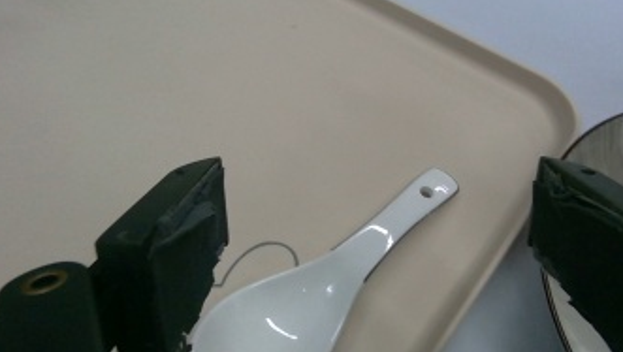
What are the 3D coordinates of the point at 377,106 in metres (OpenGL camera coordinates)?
(0.037, 0.039, -0.223)

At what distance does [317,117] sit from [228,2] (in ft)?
0.393

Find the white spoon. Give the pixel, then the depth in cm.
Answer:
(322, 279), 16.7 cm

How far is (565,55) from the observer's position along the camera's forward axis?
0.238m

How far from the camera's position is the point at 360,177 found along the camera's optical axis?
0.658 ft

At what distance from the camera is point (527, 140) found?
0.669 feet

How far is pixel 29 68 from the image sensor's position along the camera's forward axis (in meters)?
0.258

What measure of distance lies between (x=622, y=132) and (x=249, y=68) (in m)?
0.190

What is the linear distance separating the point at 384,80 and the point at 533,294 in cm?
13.5

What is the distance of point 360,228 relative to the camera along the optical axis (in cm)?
17.8

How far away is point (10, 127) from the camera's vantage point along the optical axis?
23.4 centimetres

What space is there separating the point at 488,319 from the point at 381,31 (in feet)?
0.585

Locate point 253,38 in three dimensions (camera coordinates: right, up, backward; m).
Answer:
(-0.037, 0.087, -0.259)

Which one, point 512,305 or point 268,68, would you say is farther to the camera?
point 268,68

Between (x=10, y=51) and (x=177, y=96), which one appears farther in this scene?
(x=10, y=51)

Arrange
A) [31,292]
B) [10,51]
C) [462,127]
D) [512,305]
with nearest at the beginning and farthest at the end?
[31,292] → [512,305] → [462,127] → [10,51]

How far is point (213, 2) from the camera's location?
0.280 metres

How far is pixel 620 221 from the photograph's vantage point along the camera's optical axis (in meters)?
0.068
